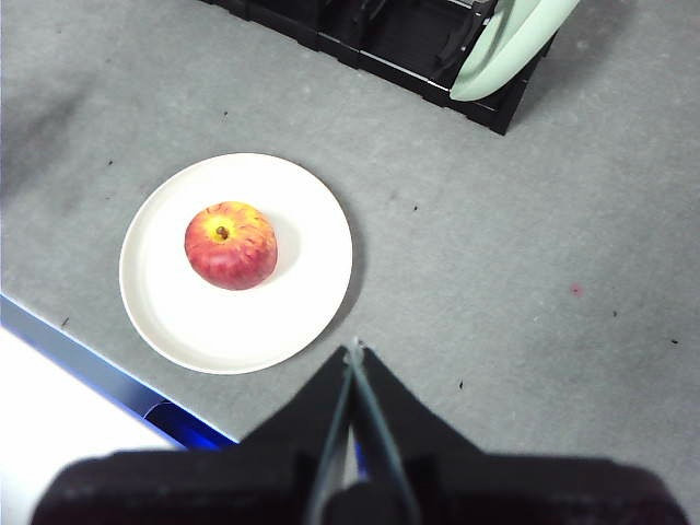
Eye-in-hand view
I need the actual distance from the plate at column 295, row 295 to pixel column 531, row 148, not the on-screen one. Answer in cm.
26.9
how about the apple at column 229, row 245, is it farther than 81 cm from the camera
no
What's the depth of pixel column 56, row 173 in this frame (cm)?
48.2
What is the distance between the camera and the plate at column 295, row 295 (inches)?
17.1
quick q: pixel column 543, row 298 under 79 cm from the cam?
yes
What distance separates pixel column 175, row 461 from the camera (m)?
0.056
